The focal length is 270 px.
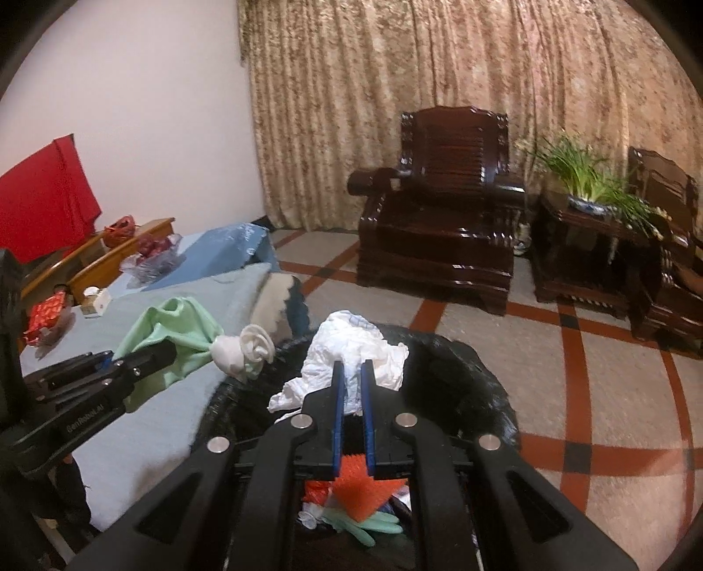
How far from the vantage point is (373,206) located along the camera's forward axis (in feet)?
4.337

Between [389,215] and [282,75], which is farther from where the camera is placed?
[282,75]

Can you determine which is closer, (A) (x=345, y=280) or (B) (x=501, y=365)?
(B) (x=501, y=365)

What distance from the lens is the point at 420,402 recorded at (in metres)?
0.342

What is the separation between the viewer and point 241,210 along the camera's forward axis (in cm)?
239.3

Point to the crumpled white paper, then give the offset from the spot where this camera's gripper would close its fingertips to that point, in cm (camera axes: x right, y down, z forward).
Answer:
[356, 356], offset (0.1, -1.0, -0.3)

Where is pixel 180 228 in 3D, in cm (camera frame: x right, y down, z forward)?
(-141.6, -59.2, 185.9)

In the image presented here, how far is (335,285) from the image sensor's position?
5.116 feet

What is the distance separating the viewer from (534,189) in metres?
1.304

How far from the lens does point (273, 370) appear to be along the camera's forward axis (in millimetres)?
343

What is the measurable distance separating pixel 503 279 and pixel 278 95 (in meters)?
2.387

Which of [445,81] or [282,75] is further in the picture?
[282,75]

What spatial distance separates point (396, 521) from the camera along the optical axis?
0.315 meters

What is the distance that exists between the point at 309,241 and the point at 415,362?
2.032 metres

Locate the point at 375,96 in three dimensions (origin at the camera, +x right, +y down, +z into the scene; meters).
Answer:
(0.183, -1.524, 1.602)

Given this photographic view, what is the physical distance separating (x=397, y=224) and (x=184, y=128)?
1.960 meters

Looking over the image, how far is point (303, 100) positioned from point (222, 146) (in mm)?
847

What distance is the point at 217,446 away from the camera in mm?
61
